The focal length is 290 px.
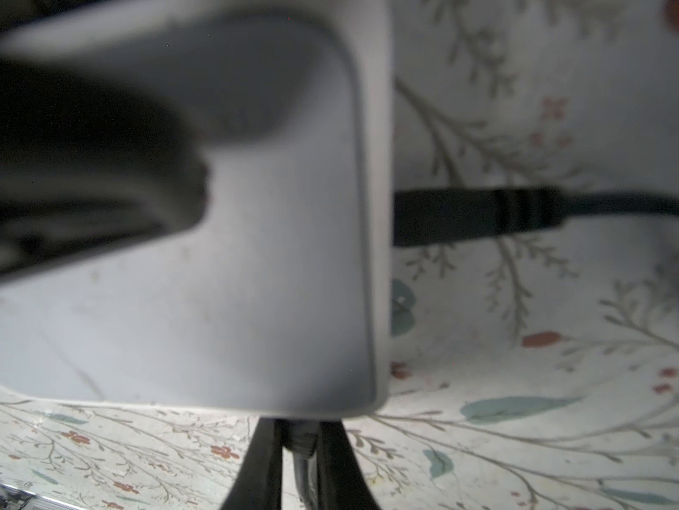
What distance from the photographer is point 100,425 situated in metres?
0.13

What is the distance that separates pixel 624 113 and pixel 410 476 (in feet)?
0.46

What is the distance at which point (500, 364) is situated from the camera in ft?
0.28

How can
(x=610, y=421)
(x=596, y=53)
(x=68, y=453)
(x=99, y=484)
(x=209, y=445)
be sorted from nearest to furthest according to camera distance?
1. (x=596, y=53)
2. (x=610, y=421)
3. (x=209, y=445)
4. (x=68, y=453)
5. (x=99, y=484)

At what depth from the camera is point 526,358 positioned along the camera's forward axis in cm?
8.3

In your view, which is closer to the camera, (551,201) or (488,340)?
(551,201)

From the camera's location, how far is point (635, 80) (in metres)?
0.05

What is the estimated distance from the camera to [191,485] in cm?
16.8

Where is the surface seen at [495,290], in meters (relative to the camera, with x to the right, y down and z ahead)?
(0.034, 0.007, 0.070)

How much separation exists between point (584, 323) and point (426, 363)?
0.120 feet

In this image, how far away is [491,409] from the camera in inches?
3.86

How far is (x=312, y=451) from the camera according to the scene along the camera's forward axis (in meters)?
0.07

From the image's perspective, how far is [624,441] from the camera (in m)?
0.10

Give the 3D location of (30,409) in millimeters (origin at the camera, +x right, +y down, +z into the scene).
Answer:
(-155, 73, 124)

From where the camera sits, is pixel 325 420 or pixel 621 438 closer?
pixel 325 420

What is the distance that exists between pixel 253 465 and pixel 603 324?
85mm

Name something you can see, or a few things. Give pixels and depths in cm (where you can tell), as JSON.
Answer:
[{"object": "plug", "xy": [472, 216], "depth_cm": 5.9}, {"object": "switch", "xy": [260, 287]}]
